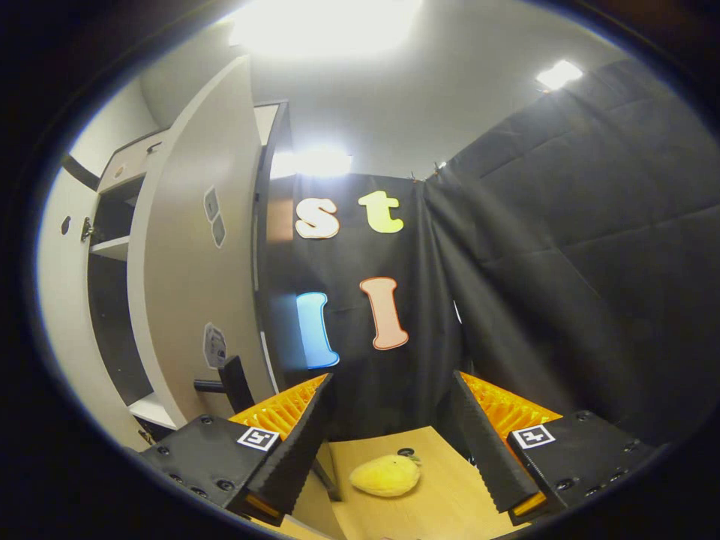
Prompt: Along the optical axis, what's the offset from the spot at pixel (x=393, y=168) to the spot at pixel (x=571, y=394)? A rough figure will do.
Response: About -110 cm

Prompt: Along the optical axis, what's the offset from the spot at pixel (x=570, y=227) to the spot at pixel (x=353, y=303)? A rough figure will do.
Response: About 43 cm

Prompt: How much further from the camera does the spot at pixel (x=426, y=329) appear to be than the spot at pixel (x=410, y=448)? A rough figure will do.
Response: About 37 cm

